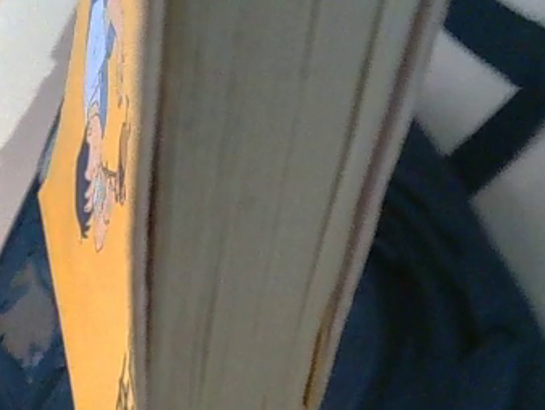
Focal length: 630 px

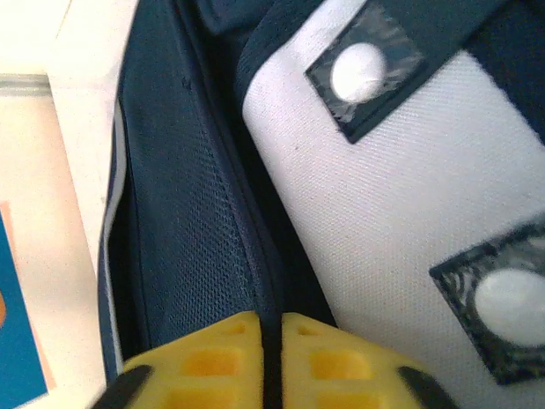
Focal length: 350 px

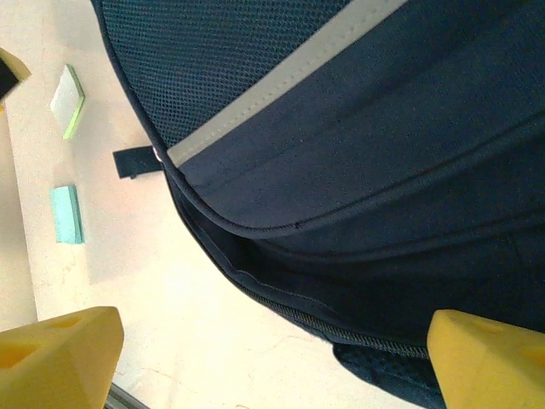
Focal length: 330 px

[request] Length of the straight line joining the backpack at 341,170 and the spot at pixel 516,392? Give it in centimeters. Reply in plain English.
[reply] ~7.4 cm
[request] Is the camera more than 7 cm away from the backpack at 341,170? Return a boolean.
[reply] True
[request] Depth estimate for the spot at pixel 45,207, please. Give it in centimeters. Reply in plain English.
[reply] 50.7 cm or so.
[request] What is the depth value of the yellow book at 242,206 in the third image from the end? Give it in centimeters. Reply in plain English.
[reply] Somewhere near 5.1 cm.
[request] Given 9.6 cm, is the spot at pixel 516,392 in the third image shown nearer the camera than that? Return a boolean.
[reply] True
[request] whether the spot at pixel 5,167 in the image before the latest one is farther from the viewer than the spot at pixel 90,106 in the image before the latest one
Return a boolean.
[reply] True
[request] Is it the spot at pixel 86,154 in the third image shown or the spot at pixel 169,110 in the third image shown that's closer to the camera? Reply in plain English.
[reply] The spot at pixel 169,110 in the third image shown is closest.
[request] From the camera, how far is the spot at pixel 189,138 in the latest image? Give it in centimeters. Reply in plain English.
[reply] It's about 15.0 cm away.
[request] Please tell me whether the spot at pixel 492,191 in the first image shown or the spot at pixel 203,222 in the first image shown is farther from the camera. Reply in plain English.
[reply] The spot at pixel 492,191 in the first image shown sits farther back.
